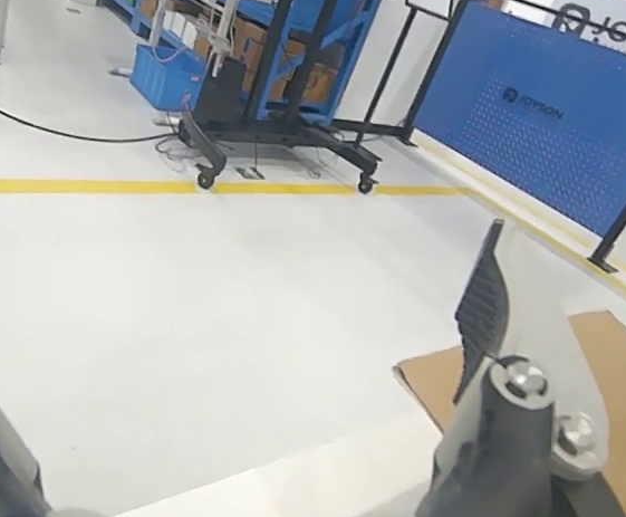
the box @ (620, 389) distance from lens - 0.404 m
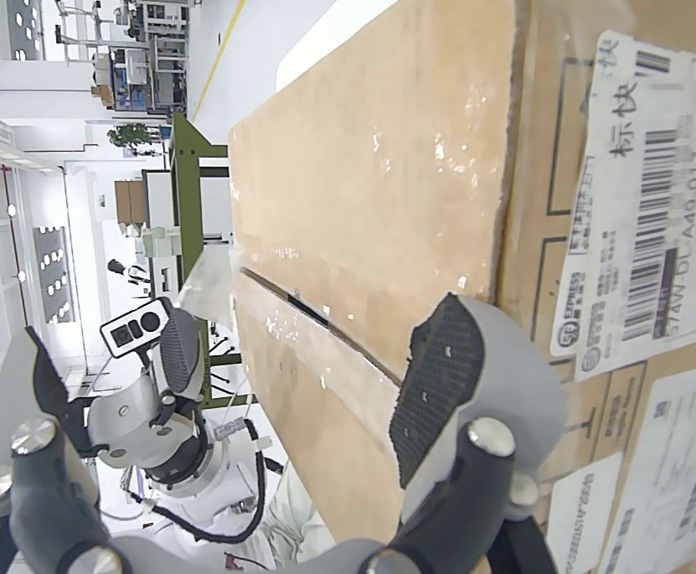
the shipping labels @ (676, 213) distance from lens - 0.116 m
